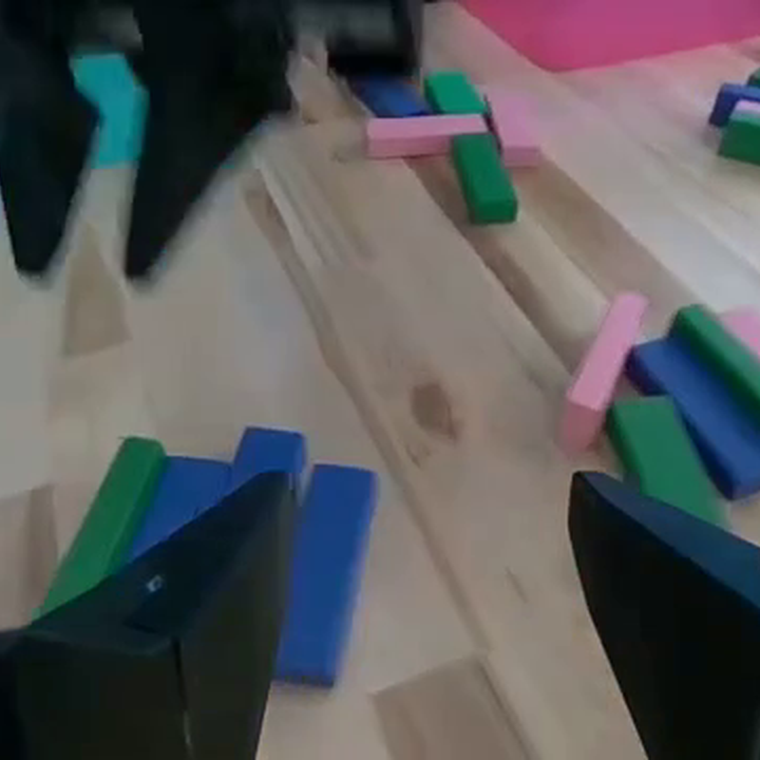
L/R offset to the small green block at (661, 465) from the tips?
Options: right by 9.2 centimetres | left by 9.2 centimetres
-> right by 9.2 centimetres
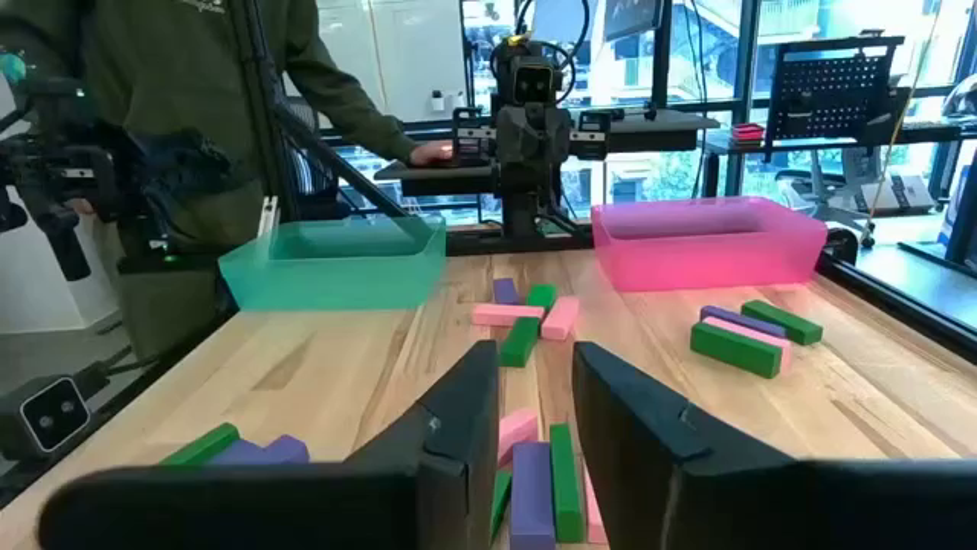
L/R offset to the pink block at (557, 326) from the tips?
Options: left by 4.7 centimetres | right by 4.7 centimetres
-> right by 4.7 centimetres
